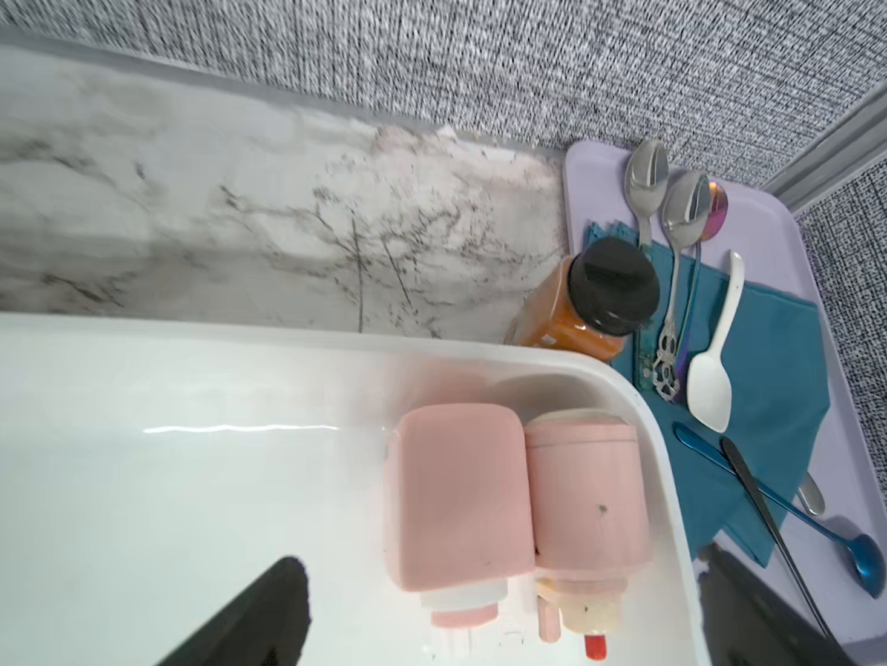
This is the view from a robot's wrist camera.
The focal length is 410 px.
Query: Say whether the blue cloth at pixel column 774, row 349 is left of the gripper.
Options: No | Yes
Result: No
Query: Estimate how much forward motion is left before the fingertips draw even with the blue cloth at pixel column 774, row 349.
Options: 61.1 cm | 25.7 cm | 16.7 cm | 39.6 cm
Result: 25.7 cm
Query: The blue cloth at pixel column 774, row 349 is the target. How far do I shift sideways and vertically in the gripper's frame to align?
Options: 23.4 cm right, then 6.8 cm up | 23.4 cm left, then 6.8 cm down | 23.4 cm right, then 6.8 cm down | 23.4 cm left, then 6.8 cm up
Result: 23.4 cm right, then 6.8 cm down
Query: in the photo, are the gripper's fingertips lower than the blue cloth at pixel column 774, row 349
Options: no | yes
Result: yes
